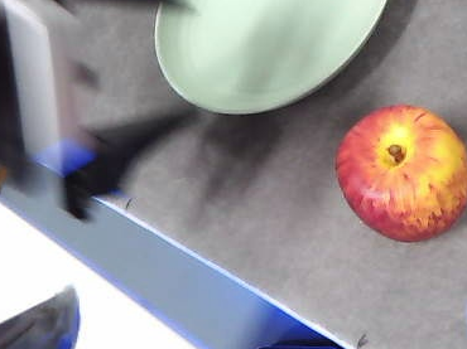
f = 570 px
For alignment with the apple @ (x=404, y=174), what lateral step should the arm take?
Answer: 0.064 m right
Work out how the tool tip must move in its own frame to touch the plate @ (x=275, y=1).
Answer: 0.002 m left, 0.053 m up, 0.361 m forward
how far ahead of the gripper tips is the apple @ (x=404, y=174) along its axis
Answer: 0.158 m
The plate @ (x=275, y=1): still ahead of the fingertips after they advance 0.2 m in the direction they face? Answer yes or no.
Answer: Yes
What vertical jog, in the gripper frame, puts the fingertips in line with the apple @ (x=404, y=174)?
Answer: 0.022 m down
